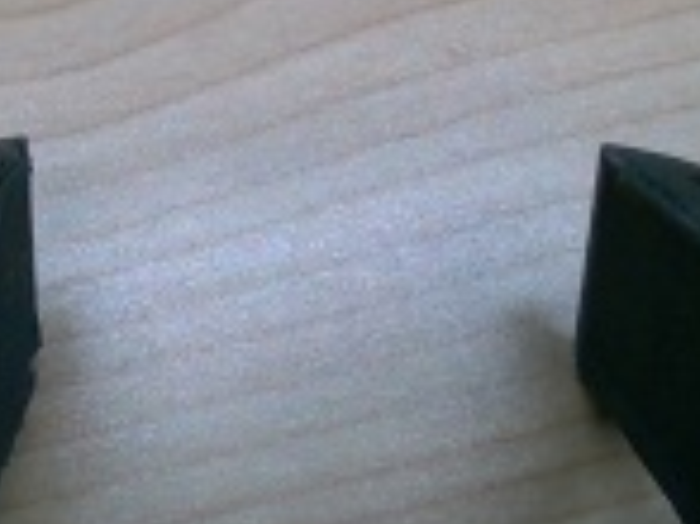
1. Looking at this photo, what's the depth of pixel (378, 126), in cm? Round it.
13
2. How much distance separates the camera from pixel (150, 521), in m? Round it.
0.10
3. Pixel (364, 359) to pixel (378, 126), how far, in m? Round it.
0.03
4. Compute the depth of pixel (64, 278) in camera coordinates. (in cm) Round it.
11
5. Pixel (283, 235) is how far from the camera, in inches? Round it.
5
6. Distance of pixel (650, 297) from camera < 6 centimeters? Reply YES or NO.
NO
